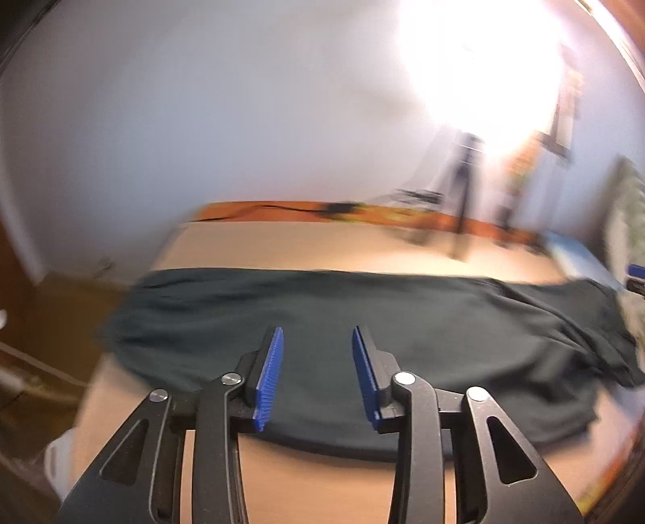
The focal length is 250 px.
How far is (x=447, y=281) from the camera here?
29.8 cm

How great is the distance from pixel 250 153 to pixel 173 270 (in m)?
0.27

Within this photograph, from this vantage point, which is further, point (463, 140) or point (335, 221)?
point (335, 221)

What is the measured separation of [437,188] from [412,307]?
0.30 m

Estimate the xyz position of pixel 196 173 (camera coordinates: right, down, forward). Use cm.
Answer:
(-25.0, -19.5, 44.9)

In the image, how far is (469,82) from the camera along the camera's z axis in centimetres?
28.1

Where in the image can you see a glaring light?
[480,60]

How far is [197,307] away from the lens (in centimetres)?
24.8

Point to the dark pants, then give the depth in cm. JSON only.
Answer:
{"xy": [342, 323], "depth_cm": 24.6}

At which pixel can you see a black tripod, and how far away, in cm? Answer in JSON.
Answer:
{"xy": [463, 189], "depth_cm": 31.3}

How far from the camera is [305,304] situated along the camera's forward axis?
26.4cm

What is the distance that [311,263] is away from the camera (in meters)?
0.32

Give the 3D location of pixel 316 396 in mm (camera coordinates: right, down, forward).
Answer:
(1, 109, 186)

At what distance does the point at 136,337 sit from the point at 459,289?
1.310 ft

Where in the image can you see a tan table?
[323,483]

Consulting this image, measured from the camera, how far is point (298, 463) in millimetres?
140

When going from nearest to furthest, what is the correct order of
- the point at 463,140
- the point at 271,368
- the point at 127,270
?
the point at 271,368, the point at 463,140, the point at 127,270

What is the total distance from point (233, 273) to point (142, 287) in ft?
0.42

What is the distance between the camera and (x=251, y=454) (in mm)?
143

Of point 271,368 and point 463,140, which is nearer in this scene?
point 271,368

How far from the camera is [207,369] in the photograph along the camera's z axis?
20.1 cm
